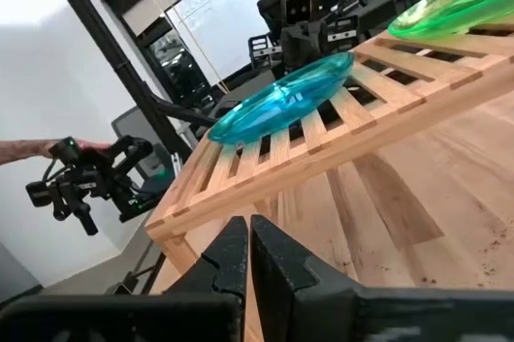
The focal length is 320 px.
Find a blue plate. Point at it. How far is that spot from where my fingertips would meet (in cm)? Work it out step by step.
Where the fingertips would meet: at (247, 229), depth: about 10.9 cm
Blue plate: at (292, 97), depth: about 25.4 cm
Ahead = object depth - fingertip depth = 25.4 - 10.9 = 14.5 cm
Right of the fingertips: about 5.1 cm
Down from the fingertips: about -8.2 cm
Total distance = sqrt(ahead^2 + right^2 + down^2) = sqrt(14.5^2 + 5.1^2 + (-8.2)^2) = 17.4 cm
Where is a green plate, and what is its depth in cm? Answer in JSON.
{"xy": [434, 18], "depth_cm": 26.5}
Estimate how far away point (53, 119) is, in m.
3.00
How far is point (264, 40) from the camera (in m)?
0.55
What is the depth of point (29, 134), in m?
2.98
